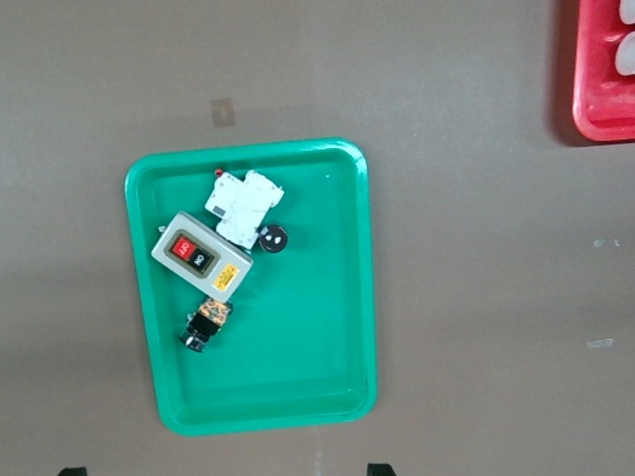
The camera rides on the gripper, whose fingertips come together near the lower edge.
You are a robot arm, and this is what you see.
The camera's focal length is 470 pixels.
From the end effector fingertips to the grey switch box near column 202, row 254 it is 14.0 inches.
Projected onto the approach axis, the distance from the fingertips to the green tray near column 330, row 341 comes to 16.3 inches.
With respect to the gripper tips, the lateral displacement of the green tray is 3.8 inches right.
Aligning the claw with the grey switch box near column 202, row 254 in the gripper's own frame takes 2.0 inches left and 3.0 inches up.
